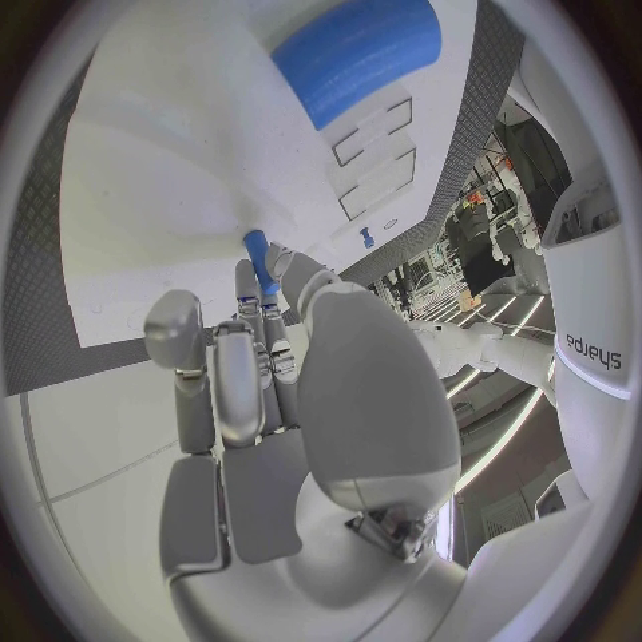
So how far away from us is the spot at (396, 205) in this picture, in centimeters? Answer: around 20 centimeters
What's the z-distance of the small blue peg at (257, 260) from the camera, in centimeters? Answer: around 13 centimeters
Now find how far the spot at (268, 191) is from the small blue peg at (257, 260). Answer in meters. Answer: around 0.04 meters
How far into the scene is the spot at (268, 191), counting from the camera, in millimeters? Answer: around 112 millimeters
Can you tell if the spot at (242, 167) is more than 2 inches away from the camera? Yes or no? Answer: yes
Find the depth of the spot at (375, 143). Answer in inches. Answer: around 4 inches
